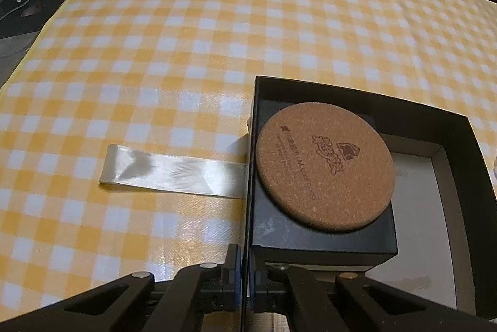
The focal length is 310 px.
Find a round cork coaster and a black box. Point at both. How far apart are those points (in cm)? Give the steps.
Round cork coaster: pixel (323, 164), depth ≈ 19.4 cm
Black box: pixel (436, 134), depth ≈ 24.6 cm
Gap across the image ≈ 13.2 cm
Depth gap = 24.6 − 19.4 = 5.2 cm
Total distance = √(gap across the image² + depth gap²) = √(13.2² + 5.2²) = 14.2 cm
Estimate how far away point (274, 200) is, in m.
0.184
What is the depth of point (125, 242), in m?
0.216
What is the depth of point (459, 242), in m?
0.222
